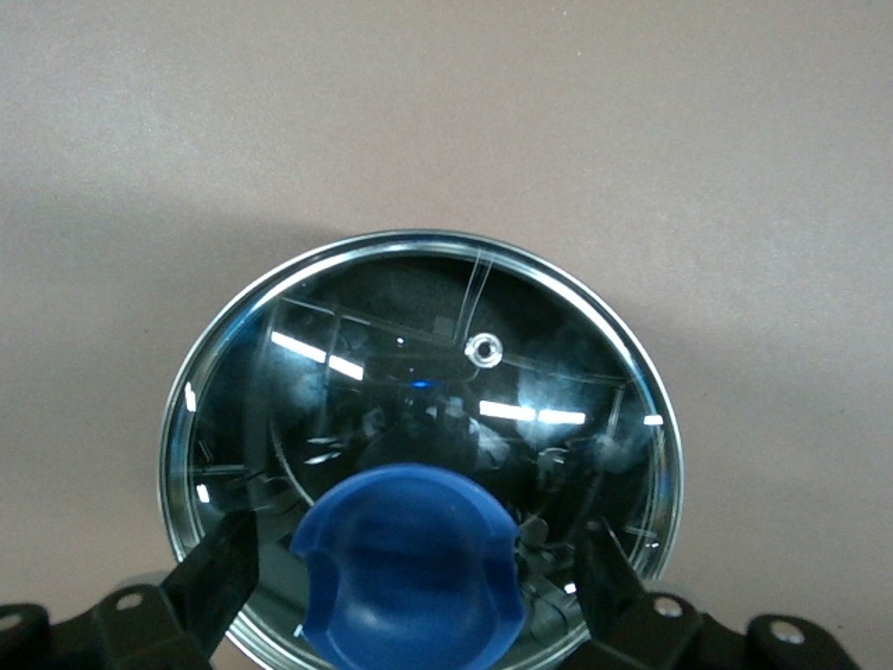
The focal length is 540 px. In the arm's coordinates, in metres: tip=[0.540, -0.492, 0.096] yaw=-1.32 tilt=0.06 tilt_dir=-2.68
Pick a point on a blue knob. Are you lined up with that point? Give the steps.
Blue knob: at (405, 572)
Spot straight below the gripper: (416, 545)
Error right in the image ≈ -0.001 m
Error up in the image ≈ 0.008 m, ignoring height (the point only appears below the landing spot because of the viewpoint)
Image right, in the arm's axes = (cos(yaw), sin(yaw)) = (cos(-1.32), sin(-1.32)) = (0.248, -0.969)
Image up, in the arm's axes = (-sin(yaw), cos(yaw)) = (0.969, 0.248)
Move = error right × image right + error up × image up = -0.001 × (0.248, -0.969) + 0.008 × (0.969, 0.248) = (0.008, 0.003) m
New position = tip + move = (0.540, -0.492) + (0.008, 0.003) = (0.548, -0.489) m
Distance to move = √(0.008² + 0.003²) = 0.009 m
Lined up (within 0.02 m)? 0.009 < 0.02, so yes
